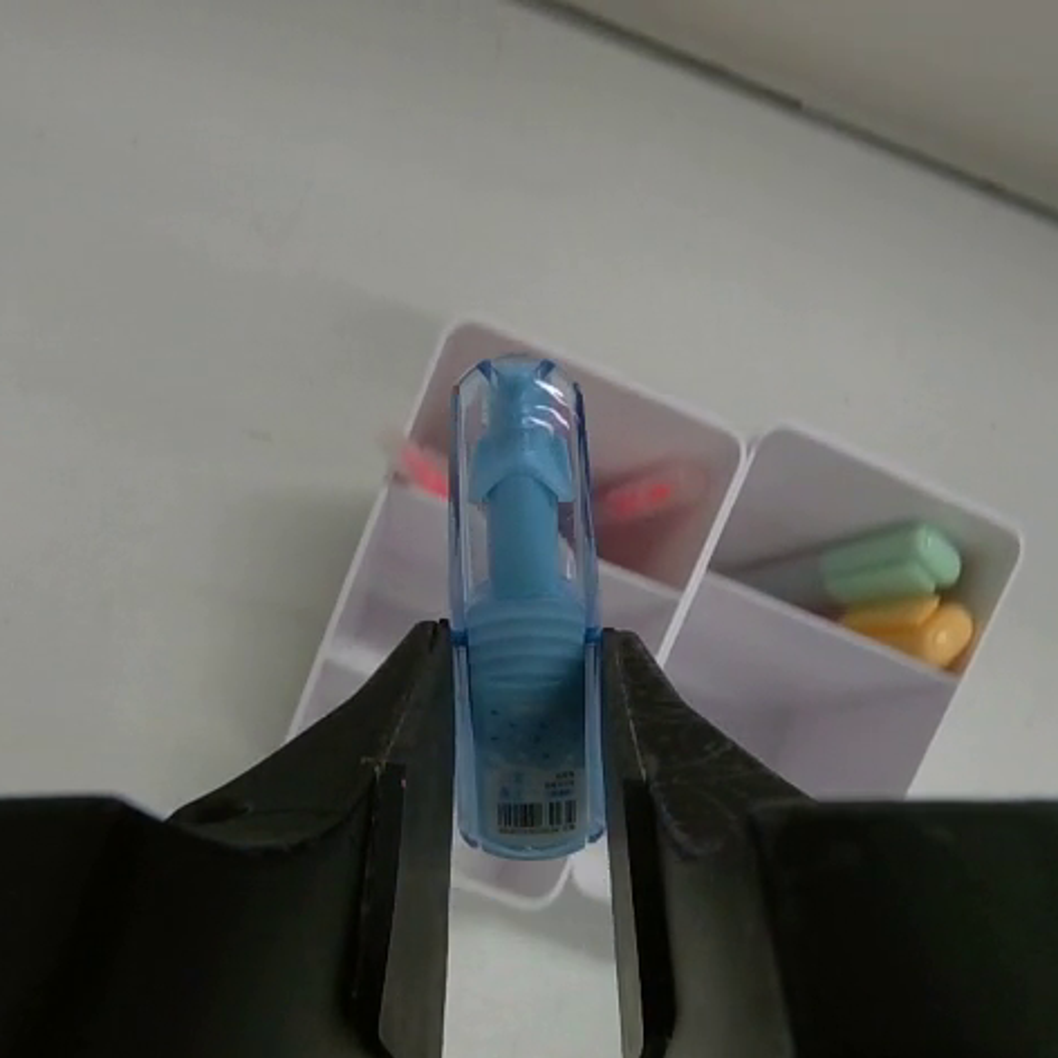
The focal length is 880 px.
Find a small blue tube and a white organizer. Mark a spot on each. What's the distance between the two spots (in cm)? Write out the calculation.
Small blue tube: pixel (518, 483), depth ≈ 12.8 cm
White organizer: pixel (839, 711), depth ≈ 33.2 cm
Difference in the image plane ≈ 13.0 cm
Depth difference = 33.2 - 12.8 = 20.4 cm
Distance = √(difference in the image plane² + depth difference²) = √(13.0² + 20.4²) = 24.2 cm
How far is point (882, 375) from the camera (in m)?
0.446
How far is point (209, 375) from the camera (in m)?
0.359
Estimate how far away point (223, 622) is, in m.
0.335
